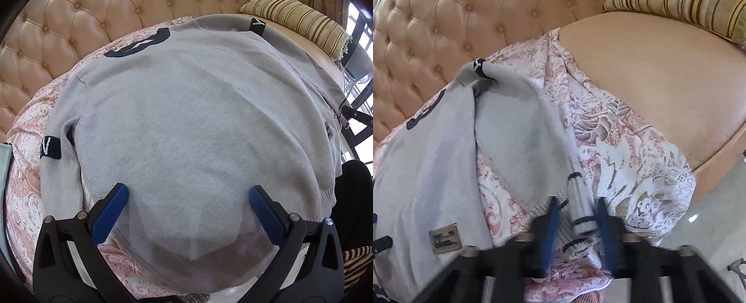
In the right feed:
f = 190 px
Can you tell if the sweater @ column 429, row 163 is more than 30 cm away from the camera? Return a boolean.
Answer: False
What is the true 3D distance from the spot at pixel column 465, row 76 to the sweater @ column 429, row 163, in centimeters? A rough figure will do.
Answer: roughly 18 cm
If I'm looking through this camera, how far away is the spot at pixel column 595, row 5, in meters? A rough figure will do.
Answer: About 0.51 m from the camera.
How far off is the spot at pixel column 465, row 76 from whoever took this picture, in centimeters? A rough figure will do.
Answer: 30 cm or so.
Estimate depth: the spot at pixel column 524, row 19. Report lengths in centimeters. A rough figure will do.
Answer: It's roughly 51 cm from the lens.
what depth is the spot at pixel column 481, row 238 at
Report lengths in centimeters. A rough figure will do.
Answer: About 15 cm.
